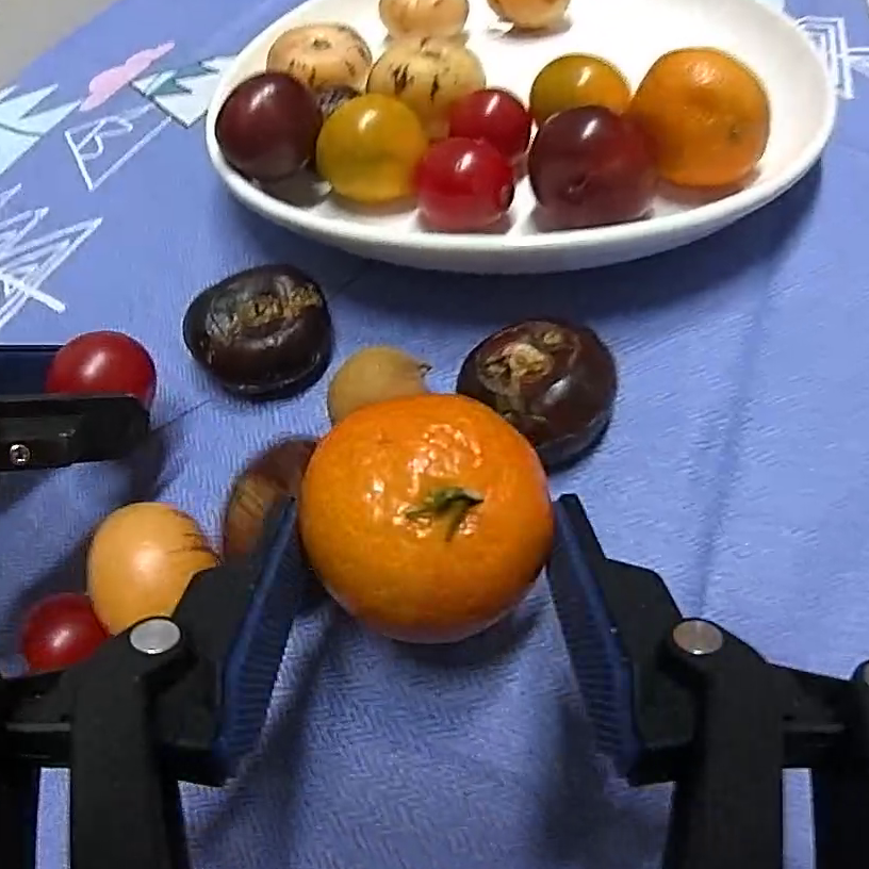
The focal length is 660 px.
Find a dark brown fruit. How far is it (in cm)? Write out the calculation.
Pixel: (542, 373)
Edges: (493, 334), (604, 429)
Span in the image = sqrt((604 - 493)^2 + (429 - 334)^2) = 146 px
Physical span ≈ 3.7 cm
Distance = focal length * physical span / span in the image = 660 * 3.7 / 146 = 16.7 cm
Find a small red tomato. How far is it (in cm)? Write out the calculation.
Pixel: (465, 185)
Edges: (415, 184), (514, 184)
Span in the image = 514 - 415 = 99 px
Physical span ≈ 3.1 cm
Distance = focal length * physical span / span in the image = 660 * 3.1 / 99 = 20.7 cm
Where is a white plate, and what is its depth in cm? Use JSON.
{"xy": [637, 7], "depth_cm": 29.4}
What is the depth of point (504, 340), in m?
0.166
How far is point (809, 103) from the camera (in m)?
0.200
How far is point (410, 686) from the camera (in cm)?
13.4
